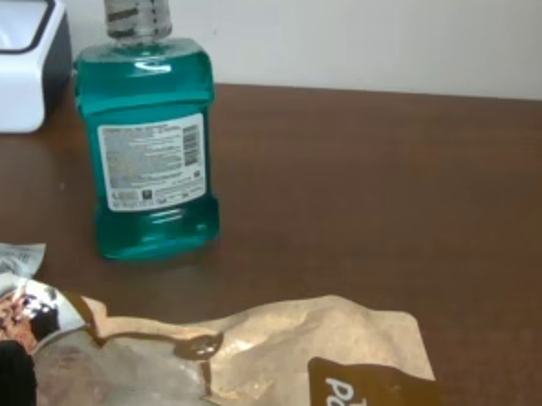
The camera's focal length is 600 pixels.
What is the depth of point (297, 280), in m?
0.37
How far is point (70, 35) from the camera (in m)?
0.57
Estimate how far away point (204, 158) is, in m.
0.36
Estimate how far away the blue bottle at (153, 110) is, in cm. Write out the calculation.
Real span ≈ 6.8 cm
Edges: (81, 113), (208, 108)
Apparent span = √((208 - 81)² + (113 - 108)²) = 127 px
Depth = focal length · real span / apparent span = 600 · 6.8 / 127 = 32.1 cm
